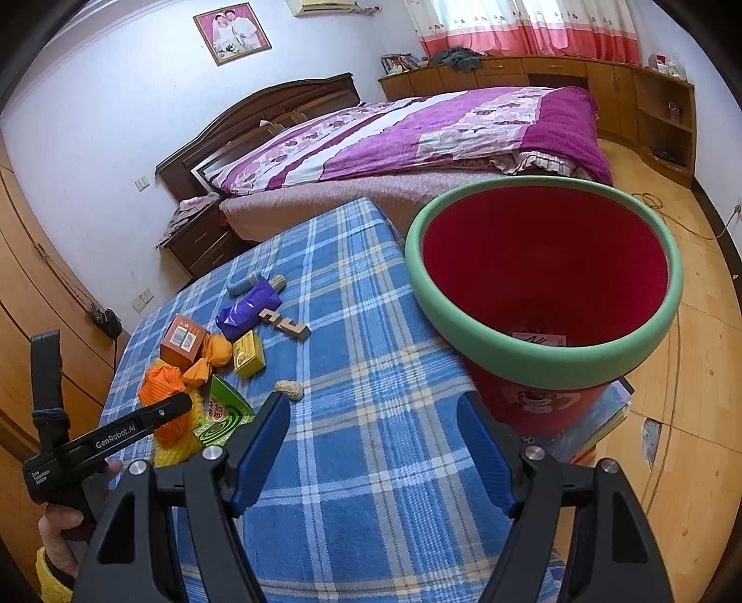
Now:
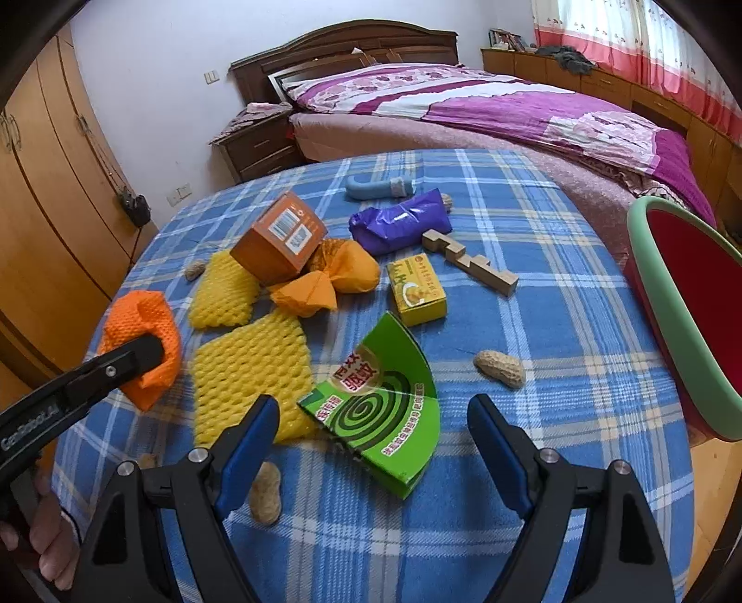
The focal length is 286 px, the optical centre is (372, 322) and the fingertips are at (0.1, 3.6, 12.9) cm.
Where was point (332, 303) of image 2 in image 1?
[206, 375]
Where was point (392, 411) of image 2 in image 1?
[230, 426]
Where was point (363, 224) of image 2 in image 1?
[221, 321]
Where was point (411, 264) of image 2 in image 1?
[243, 340]
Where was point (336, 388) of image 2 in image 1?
[209, 420]
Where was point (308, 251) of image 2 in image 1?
[195, 347]
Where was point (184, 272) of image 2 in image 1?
[145, 374]
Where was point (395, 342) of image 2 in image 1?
[223, 391]
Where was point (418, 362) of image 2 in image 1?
[237, 399]
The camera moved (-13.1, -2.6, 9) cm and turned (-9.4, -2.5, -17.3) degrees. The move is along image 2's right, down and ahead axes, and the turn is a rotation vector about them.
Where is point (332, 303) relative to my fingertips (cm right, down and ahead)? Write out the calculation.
In image 1: (206, 375)
Lens distortion: too large to triangulate
Estimated depth: about 15.8 cm
Right of the camera = (x - centre x) * depth / focal length = (332 - 372) * 15.8 / 286 = -2.2 cm
Down from the camera = (y - centre y) * depth / focal length = (303 - 322) * 15.8 / 286 = -1.0 cm
From the fingertips = (right, down, depth) - fingertips = (-2.2, -1.0, 15.8) - (0.1, 3.6, 12.9) = (-2.3, -4.6, 2.9) cm
Is that point where the fingertips would close? no
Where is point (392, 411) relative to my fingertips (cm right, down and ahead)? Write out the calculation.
In image 1: (230, 426)
Lens distortion: too large to triangulate
Estimated depth: about 12.3 cm
Right of the camera: about 0.9 cm
Down from the camera: about 4.0 cm
From the fingertips = (right, down, depth) - fingertips = (0.9, 4.0, 12.3) - (0.1, 3.6, 12.9) = (0.8, 0.4, -0.6) cm
Is that point where the fingertips would close? yes
